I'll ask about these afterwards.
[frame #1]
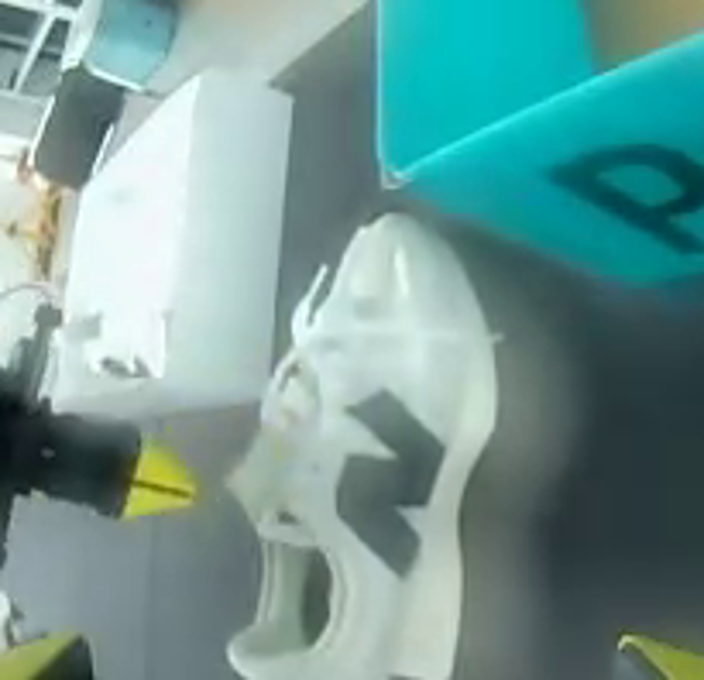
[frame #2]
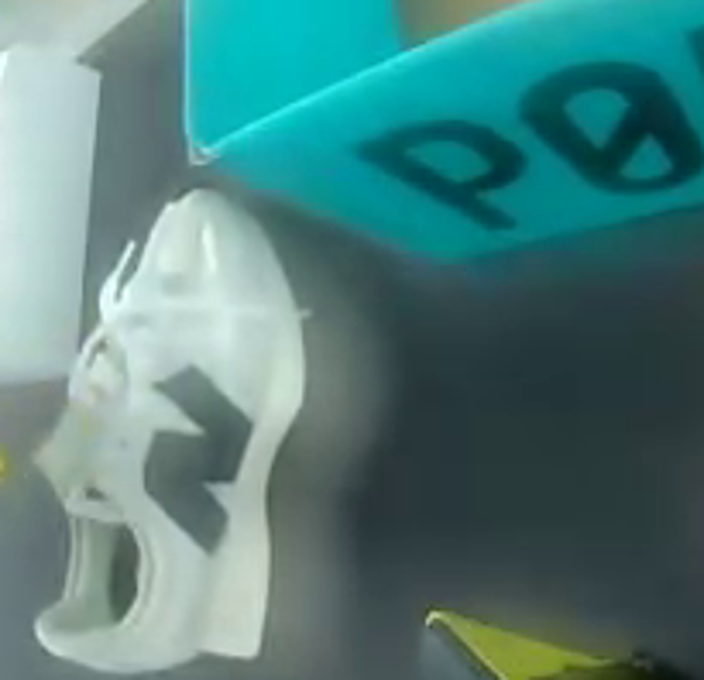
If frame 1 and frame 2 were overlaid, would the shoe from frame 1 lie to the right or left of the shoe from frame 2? Right
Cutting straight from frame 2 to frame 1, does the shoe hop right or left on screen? Right
